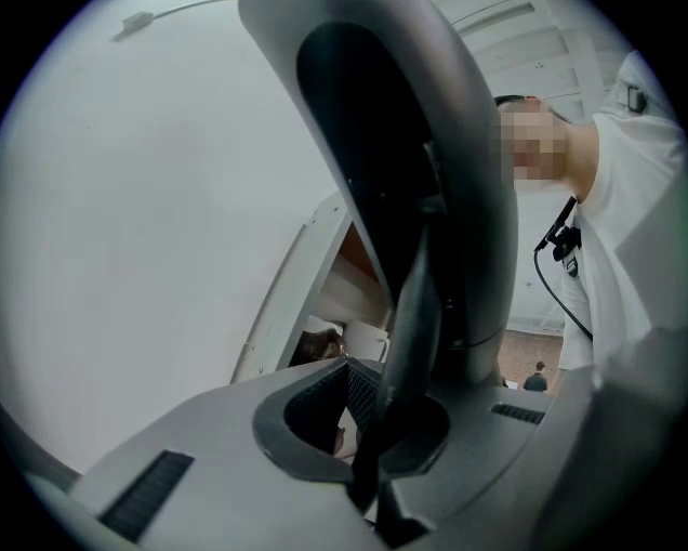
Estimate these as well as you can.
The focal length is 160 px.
- larger camera distance the point at <311, 394> or the point at <203, 250>: The point at <203, 250>
- the point at <277, 288> camera range: 0.24 m
- nearer item, the point at <309, 153> vs the point at <342, 238>: The point at <342, 238>
- the point at <247, 141> distance to camera: 0.24 m
- line length the point at <342, 238> to the point at <309, 153>: 0.29 m
